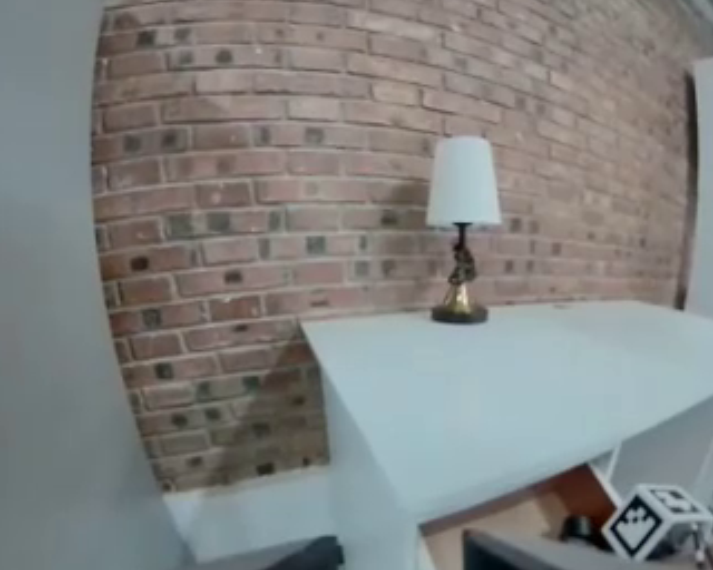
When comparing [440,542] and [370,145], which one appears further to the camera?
[370,145]

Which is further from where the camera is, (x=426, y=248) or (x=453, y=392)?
(x=426, y=248)

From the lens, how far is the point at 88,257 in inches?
20.42

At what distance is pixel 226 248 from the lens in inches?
27.03

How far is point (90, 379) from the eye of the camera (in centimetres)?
45.2

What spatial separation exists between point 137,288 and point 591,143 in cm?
131.7

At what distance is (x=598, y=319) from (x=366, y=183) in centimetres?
64.7

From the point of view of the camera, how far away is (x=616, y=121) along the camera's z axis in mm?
979

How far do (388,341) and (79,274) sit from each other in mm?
528

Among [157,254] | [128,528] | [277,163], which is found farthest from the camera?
[277,163]

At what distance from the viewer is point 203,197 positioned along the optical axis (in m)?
0.665

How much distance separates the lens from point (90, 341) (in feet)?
1.568

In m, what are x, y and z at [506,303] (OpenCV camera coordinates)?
(0.428, 0.043, 0.912)

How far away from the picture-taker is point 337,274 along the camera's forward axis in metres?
0.760

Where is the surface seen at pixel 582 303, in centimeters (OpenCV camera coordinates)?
(71.3, 3.2, 94.2)

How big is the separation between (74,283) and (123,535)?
1.339 feet

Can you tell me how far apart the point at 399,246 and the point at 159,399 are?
25.41 inches

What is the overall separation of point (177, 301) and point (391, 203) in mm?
507

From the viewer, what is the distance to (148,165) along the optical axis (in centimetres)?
62.7

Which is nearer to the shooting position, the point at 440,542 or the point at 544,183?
the point at 440,542

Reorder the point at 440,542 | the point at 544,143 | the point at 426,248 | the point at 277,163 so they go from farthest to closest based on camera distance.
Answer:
the point at 544,143
the point at 426,248
the point at 277,163
the point at 440,542

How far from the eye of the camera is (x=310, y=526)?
66.5cm

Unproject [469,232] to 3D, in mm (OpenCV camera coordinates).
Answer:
(284, -141, 850)
